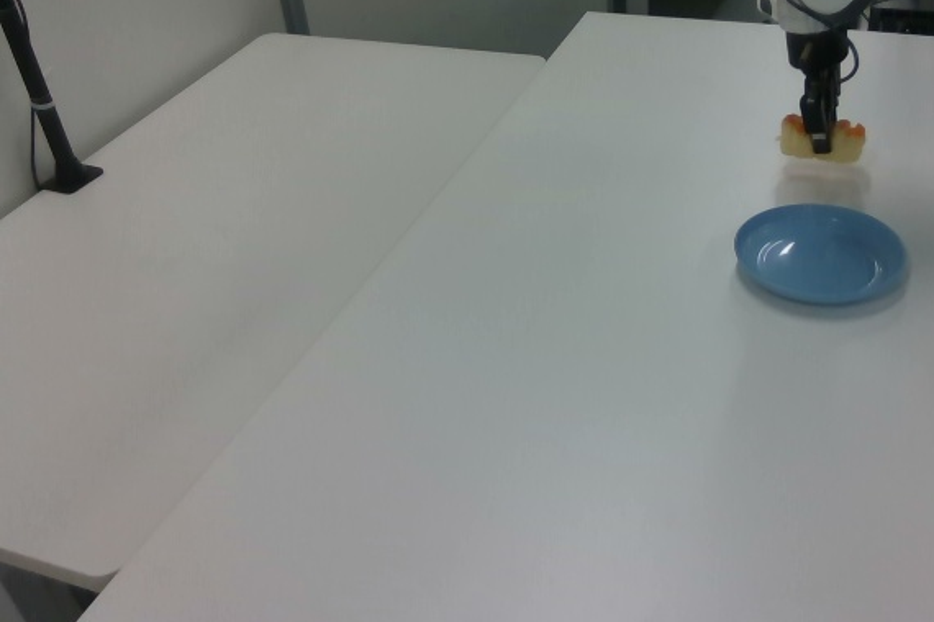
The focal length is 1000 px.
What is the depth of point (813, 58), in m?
1.266
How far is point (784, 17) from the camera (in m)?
1.253
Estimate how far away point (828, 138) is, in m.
1.337
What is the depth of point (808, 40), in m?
1.271
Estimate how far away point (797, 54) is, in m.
1.277
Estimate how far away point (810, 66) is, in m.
1.275
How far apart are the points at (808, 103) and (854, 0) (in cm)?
20.6
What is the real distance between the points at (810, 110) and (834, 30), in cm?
10.3
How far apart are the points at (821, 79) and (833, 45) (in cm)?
4.6
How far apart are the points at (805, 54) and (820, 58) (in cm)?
1.9
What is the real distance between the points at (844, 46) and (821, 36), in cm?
3.9
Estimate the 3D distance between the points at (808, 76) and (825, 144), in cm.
10.4
